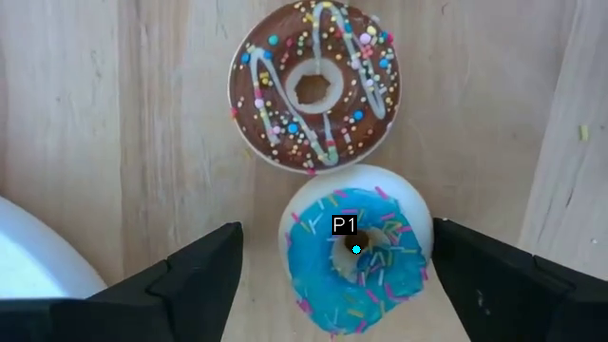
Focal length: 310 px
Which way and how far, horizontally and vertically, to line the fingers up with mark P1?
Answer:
0.6 centimeters to the right, 0.3 centimeters down.
